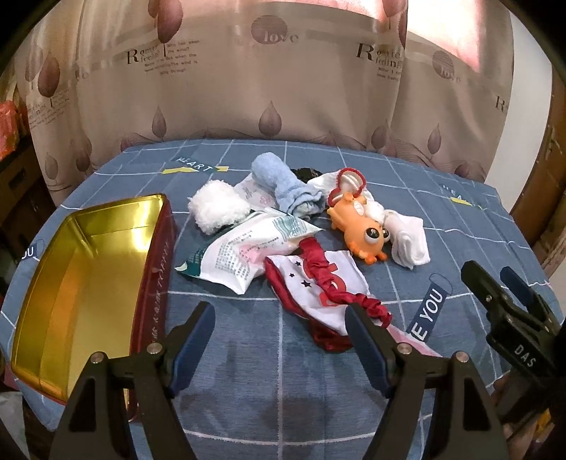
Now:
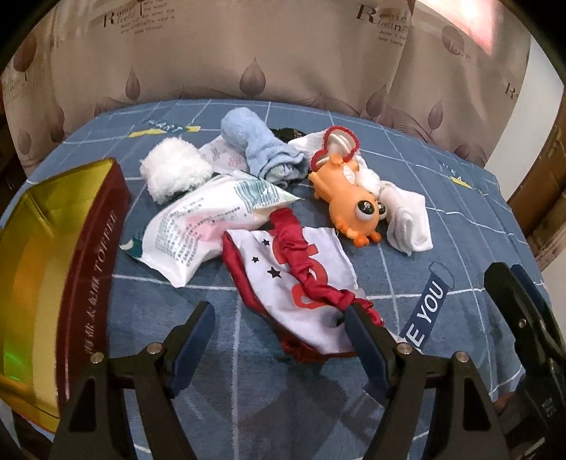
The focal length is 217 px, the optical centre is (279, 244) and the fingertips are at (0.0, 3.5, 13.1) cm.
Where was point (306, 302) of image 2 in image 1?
[330, 304]
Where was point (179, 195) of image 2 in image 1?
[225, 228]
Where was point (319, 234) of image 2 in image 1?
[338, 255]
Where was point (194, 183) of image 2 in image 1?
[237, 218]
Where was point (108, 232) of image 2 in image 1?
[165, 256]
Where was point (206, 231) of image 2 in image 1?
[253, 256]
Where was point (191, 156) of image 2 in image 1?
[233, 196]
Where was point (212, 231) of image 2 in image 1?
[257, 256]
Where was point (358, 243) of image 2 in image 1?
[368, 261]
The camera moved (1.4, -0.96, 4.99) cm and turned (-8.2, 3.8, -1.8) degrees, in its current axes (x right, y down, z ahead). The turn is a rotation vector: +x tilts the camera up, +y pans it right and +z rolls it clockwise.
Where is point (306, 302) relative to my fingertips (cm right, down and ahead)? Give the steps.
Match in image 1: (330, 304)
Lens distortion: small
Corrected for the turn = (330, 304) rotated by (8.2, -3.8, 1.8) degrees = (312, 272)
Disparity in y = 272 − 302 = -30 px
Pixels from centre = 272 − 244 = 28 px
Depth = (focal length × move down − pixels from centre × move ahead) / disparity = (217 × (-0.96) − 28 × 4.99) / (-30) = (-208.32 − 139.72) / (-30) = -348.04 / (-30) = 11.6 cm
Right of the camera = (x − centre x) × depth / focal length = (306 − 279) × 11.6 / 217 = 1.4 cm
Down from the camera = (y − centre y) × depth / focal length = (302 − 244) × 11.6 / 217 = 3.1 cm
Offset = (right, down, depth) − fingertips = (1.4, 3.1, 11.6) − (0.0, 3.5, 13.1) = (1.4, -0.4, -1.5) cm
If I closed now, would that point be between the fingertips? yes
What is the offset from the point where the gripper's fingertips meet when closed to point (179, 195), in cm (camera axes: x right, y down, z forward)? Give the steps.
Match in image 1: (225, 228)
Lens distortion: too large to triangulate
Depth by eye ≈ 17.0 cm
Right of the camera ≈ -8.6 cm
Down from the camera ≈ -4.2 cm
Offset = (right, down, depth) − fingertips = (-8.6, -4.2, 17.0) − (0.0, 3.5, 13.1) = (-8.6, -7.7, 3.9) cm
If I closed now, would that point be between the fingertips? no
